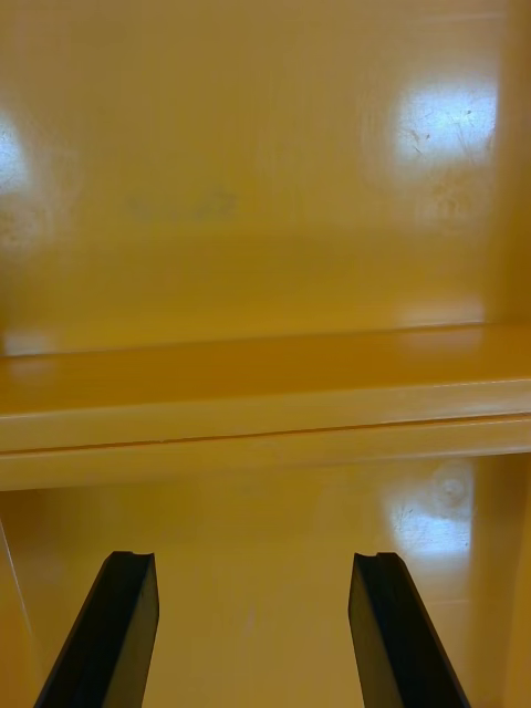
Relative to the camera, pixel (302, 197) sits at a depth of 20.1 cm.
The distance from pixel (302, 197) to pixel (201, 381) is 9.7 cm.
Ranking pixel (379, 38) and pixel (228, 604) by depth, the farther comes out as pixel (228, 604).
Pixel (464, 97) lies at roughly 19.1 cm from the camera.
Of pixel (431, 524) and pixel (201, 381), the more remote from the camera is pixel (431, 524).
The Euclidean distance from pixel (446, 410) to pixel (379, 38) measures 15.8 cm.
